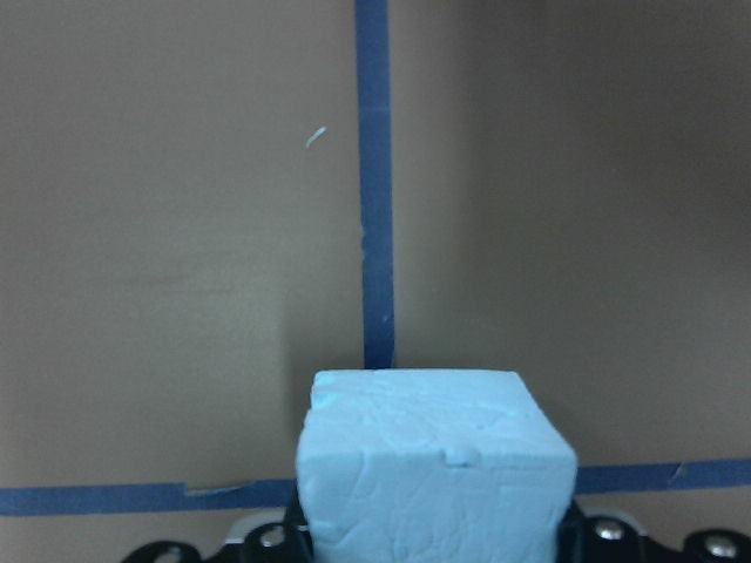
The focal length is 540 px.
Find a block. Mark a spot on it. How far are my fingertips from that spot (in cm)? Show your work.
Where the fingertips would meet: pixel (420, 478), depth ≈ 16.0 cm
Block: pixel (437, 466), depth ≈ 11.5 cm
Forward = object depth - fingertip depth = 11.5 - 16.0 = -4.5 cm
Right of the fingertips ≈ 0.0 cm
Down from the fingertips ≈ -1.9 cm
Total distance = sqrt(forward^2 + right^2 + down^2) = sqrt((-4.5)^2 + 0.0^2 + (-1.9)^2) = 4.9 cm
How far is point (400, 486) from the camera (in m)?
0.11
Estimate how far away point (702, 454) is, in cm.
18.6
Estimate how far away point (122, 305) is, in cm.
17.2
